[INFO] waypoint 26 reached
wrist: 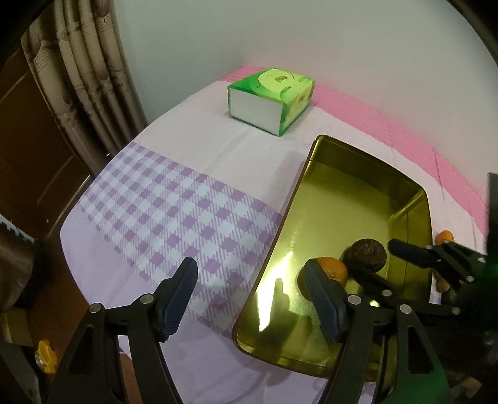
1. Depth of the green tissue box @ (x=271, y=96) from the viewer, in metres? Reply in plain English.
Roughly 0.22 meters.
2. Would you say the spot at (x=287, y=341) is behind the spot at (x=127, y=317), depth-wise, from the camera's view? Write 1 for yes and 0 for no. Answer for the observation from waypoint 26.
1
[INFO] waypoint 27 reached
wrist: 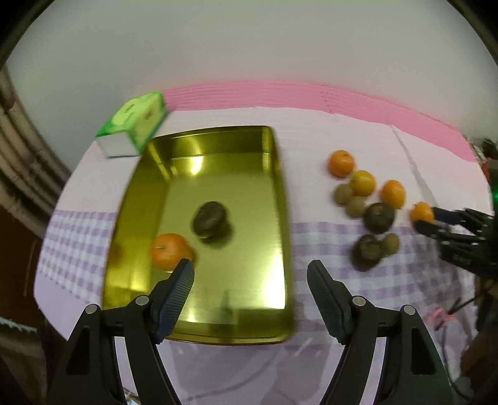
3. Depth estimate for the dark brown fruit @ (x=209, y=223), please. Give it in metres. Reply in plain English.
About 0.18 meters from the camera.
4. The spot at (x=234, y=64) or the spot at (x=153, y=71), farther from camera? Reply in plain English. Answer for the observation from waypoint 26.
The spot at (x=153, y=71), by depth.
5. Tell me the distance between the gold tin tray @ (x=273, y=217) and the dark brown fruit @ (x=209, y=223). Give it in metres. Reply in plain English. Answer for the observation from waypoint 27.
roughly 0.07 meters
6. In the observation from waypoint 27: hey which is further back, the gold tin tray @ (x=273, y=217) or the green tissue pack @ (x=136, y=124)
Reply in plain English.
Probably the green tissue pack.
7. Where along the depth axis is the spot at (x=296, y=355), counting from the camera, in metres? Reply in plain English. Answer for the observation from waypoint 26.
0.14 meters or so.
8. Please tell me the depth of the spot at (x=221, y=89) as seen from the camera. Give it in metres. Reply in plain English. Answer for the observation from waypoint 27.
The spot at (x=221, y=89) sits about 0.38 meters away.
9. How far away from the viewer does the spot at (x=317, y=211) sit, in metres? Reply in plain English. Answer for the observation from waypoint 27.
Around 0.22 meters.
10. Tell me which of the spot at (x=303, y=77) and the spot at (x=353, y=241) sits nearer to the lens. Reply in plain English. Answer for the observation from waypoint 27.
the spot at (x=353, y=241)
